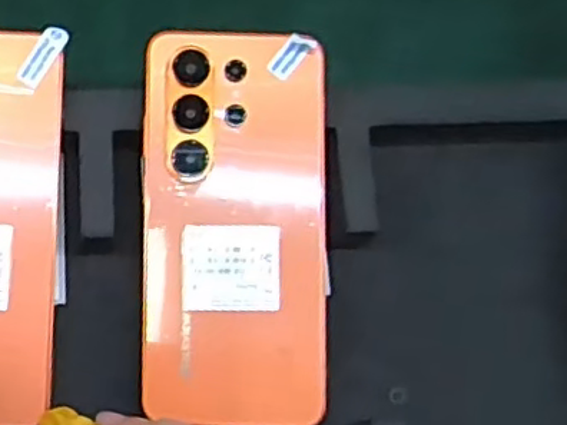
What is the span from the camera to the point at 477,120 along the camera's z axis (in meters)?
0.409

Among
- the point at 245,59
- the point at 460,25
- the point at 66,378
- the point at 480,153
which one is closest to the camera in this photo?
the point at 66,378

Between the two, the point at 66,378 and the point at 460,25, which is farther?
the point at 460,25

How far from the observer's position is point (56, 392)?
32.4 cm

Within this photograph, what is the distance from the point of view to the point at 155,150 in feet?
1.146

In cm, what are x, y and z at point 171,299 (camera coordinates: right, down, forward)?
(-4.8, 3.7, 33.9)

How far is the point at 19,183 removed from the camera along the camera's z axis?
33.1cm

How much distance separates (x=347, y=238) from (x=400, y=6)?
0.148 metres

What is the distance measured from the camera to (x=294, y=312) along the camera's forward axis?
0.351m

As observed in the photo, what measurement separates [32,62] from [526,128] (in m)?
0.229

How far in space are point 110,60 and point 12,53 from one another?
58mm

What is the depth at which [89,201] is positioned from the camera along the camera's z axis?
1.126 ft

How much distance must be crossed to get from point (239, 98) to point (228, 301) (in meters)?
0.089

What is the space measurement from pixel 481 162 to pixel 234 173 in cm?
12.4

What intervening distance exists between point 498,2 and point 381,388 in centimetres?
22.5

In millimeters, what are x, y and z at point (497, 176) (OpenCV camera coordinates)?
(95, -15, 409)

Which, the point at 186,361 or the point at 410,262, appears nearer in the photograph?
the point at 186,361

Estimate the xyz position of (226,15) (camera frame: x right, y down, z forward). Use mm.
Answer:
(-31, -100, 424)

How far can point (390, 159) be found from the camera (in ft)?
1.326

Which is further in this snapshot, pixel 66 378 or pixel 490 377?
pixel 490 377

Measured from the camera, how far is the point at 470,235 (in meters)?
0.403

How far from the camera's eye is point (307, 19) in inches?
17.02

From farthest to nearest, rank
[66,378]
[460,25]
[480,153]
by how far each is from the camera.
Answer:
[460,25]
[480,153]
[66,378]
